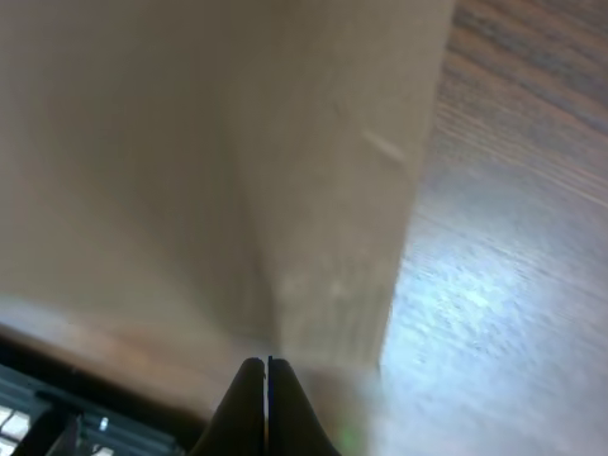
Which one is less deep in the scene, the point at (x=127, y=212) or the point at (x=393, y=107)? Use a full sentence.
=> Comparing the point at (x=127, y=212) with the point at (x=393, y=107), the nearer to the camera is the point at (x=393, y=107).
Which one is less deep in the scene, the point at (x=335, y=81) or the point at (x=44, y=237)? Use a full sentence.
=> Comparing the point at (x=335, y=81) with the point at (x=44, y=237), the nearer to the camera is the point at (x=335, y=81).
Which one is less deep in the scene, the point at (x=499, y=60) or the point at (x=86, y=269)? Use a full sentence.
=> Comparing the point at (x=499, y=60) with the point at (x=86, y=269), the nearer to the camera is the point at (x=499, y=60).
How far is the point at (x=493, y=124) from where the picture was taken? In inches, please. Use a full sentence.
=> The z-distance from the camera to the point at (x=493, y=124) is 7.9 inches.
